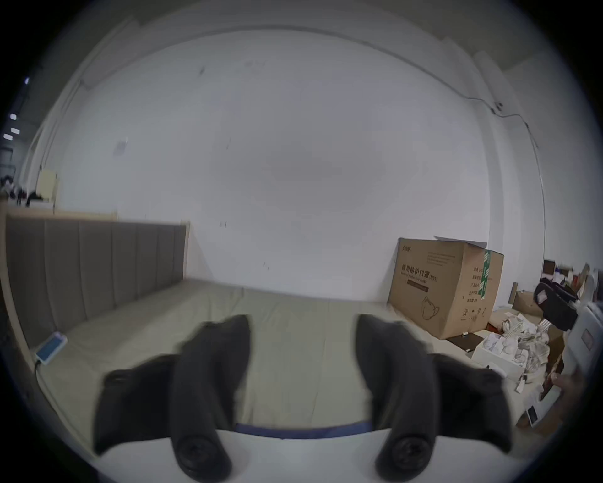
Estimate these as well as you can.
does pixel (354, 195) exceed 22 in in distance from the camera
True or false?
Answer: true
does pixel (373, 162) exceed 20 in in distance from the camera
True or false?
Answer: true
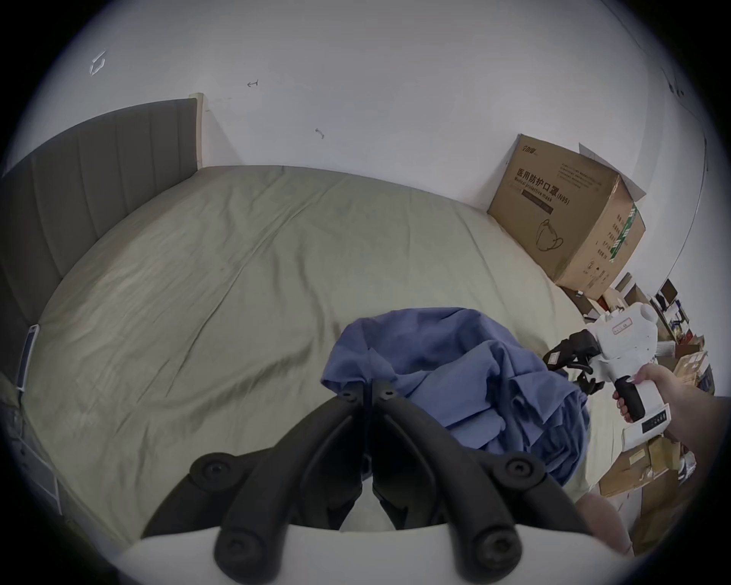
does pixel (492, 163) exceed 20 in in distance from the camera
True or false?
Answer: true
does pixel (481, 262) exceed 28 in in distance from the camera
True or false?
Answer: false
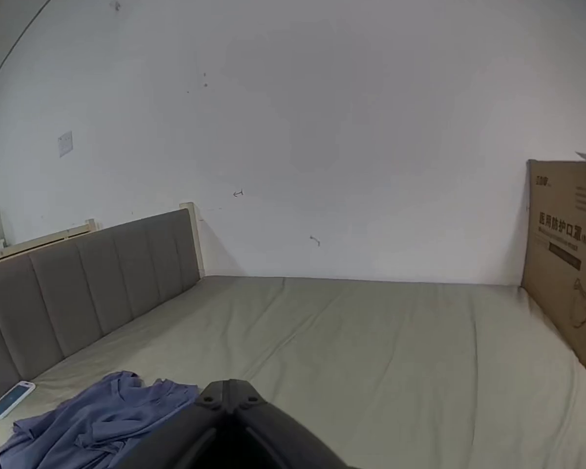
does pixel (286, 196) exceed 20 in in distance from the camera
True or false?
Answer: true
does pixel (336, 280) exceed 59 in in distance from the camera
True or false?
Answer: false
